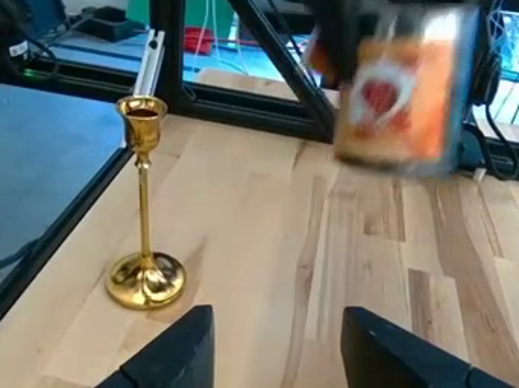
[request] Which way is the cylindrical holder seen at column 147, row 275, left or right of the gripper jaws?
[reply] Left.
[request] Still short of the cylindrical holder seen at column 147, row 275 after the jaws advance 7.6 inches straight ahead?
[reply] Yes.
